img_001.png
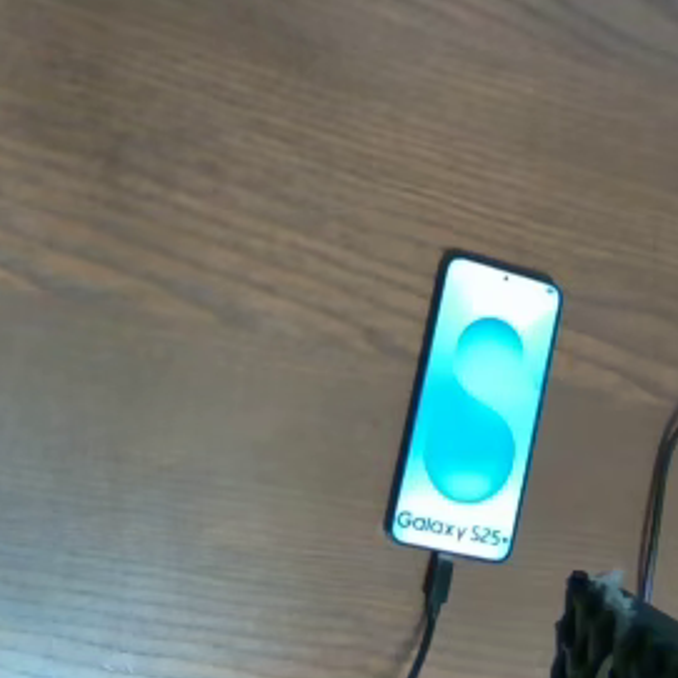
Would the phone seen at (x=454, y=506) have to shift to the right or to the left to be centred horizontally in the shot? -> left
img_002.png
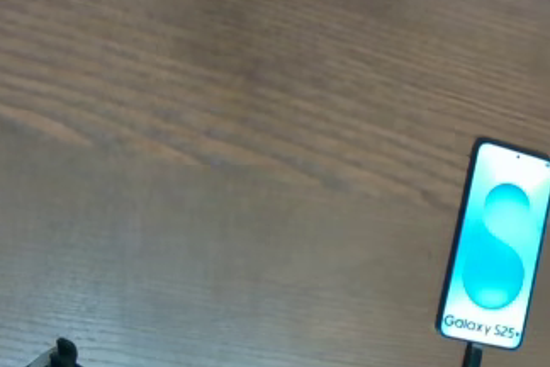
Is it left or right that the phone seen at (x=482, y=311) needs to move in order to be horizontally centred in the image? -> left
